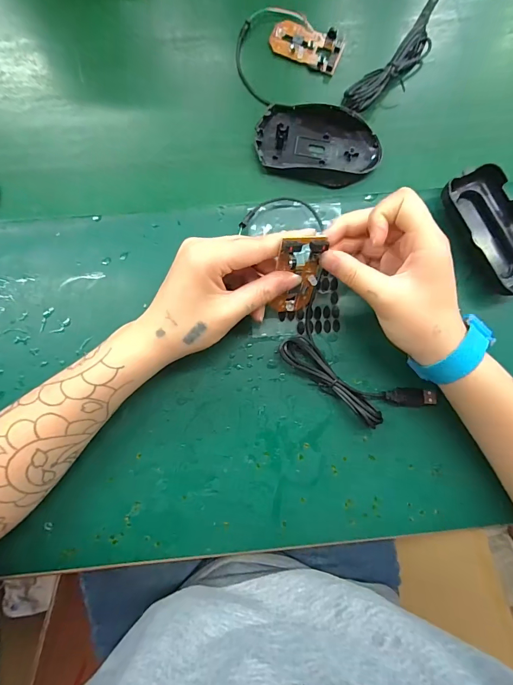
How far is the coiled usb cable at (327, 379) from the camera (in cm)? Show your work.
Edge pixels: (304, 312), (436, 405)
Physical size ≈ 13.6 cm
Size in the image = √((436 - 304)² + (405 - 312)²) = 161 px
Focal length ≈ 350 px
Depth = focal length · physical size / size in the image = 350 · 13.6 / 161 = 29.6 cm
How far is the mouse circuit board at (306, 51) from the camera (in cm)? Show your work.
Edge pixels: (272, 29), (340, 56)
Physical size ≈ 7.0 cm
Size in the image = √((340 - 272)² + (56 - 29)²) = 73 px
Depth = focal length · physical size / size in the image = 350 · 7.0 / 73 = 33.6 cm
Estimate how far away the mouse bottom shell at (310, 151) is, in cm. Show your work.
Edge pixels: (255, 127), (381, 158)
Physical size ≈ 12.0 cm
Size in the image = √((381 - 255)² + (158 - 127)²) = 130 px
Depth = focal length · physical size / size in the image = 350 · 12.0 / 130 = 32.3 cm
